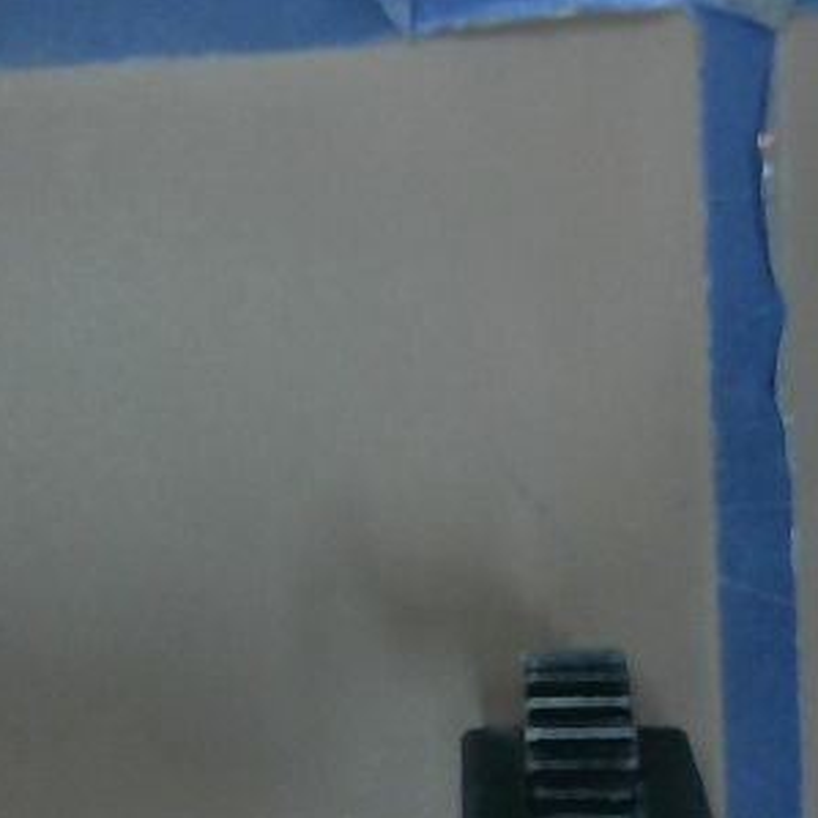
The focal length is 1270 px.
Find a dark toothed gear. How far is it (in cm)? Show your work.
Position in the image: (581, 737)
Edge pixels: (526, 745), (638, 745)
Size in the image = 638 − 526 = 112 px
Physical size ≈ 1.3 cm
Distance from the camera = focal length × physical size ÷ size in the image = 1270 × 1.3 ÷ 112 = 14.7 cm
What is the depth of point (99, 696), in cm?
16.6
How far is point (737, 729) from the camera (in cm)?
16.9
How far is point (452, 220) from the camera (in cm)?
16.2
